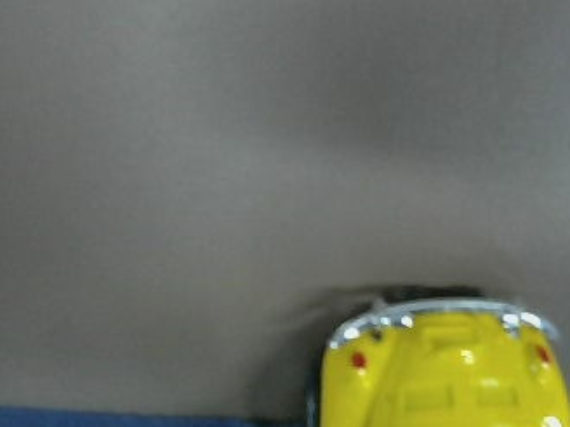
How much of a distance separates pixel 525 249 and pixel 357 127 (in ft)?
0.13

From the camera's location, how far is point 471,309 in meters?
0.14

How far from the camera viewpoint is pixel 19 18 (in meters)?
0.14

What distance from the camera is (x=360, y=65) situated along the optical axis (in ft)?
0.45

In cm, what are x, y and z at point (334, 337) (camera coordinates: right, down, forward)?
(0.9, 2.2, 14.0)

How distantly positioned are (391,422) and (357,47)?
2.44 inches

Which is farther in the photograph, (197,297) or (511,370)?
(197,297)

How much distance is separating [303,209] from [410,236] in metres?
0.02

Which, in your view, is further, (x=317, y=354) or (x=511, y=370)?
(x=317, y=354)

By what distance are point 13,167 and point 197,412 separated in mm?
57

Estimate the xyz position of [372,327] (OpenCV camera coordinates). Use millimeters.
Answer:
(15, 20, 138)

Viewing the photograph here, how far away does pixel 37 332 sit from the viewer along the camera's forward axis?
5.98 inches

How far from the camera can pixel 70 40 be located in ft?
0.45

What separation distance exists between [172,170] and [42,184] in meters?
0.02

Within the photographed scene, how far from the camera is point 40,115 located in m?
0.14

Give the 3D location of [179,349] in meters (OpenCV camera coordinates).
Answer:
(-0.020, 0.026, 0.154)

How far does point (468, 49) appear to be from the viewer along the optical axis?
13.7 centimetres

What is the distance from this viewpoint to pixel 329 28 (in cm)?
13.6

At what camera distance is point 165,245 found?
0.15m
